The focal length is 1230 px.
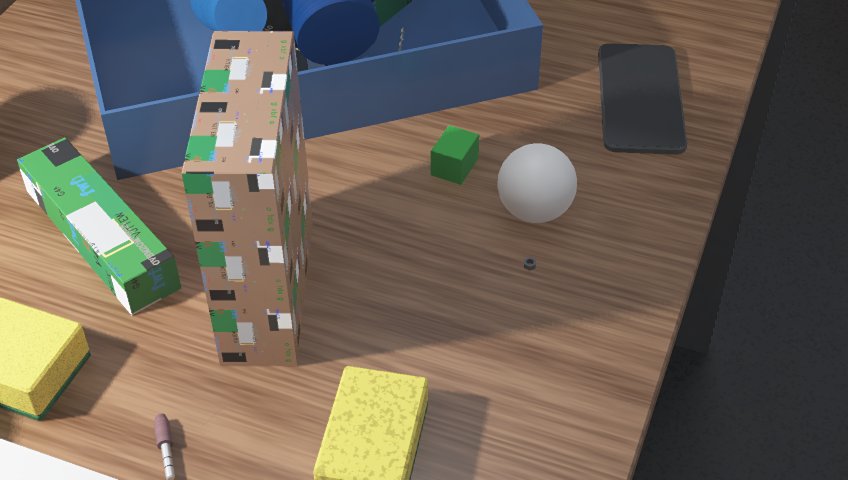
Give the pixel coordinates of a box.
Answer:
(251, 196)

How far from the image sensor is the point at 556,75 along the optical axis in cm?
119.0

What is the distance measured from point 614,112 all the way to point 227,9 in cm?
36.3

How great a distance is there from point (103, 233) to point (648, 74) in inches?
20.88

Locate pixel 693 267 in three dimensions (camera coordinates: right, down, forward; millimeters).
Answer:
(222, 23, 1013)

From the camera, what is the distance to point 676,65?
1.19 meters

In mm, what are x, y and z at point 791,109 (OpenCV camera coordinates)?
(737, -262, 2471)

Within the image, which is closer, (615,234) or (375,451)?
(375,451)

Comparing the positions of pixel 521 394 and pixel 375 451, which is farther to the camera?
pixel 521 394

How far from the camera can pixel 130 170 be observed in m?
1.09

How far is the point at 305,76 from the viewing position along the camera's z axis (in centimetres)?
107.6

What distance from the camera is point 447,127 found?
1091mm

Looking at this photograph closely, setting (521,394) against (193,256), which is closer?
(521,394)

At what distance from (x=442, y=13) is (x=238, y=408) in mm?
517

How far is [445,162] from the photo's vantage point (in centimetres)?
107.2

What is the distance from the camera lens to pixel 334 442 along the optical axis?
855 millimetres

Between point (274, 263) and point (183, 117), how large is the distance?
26.0 centimetres

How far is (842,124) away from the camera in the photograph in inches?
96.00
